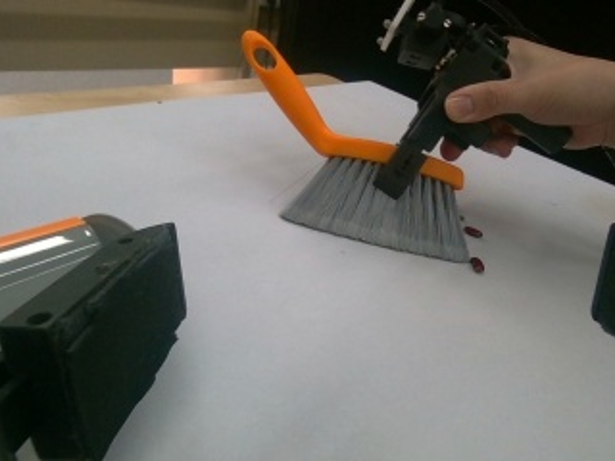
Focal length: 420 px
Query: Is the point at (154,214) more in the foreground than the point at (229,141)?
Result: Yes
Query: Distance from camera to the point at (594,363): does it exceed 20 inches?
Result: No
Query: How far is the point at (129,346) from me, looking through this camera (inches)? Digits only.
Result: 3.1
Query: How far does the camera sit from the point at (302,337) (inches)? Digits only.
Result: 8.7
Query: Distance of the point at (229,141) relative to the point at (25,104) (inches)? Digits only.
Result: 8.1
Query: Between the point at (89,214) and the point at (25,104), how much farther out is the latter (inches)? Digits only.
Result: 6.2
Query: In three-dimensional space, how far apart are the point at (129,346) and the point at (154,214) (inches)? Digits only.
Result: 8.8
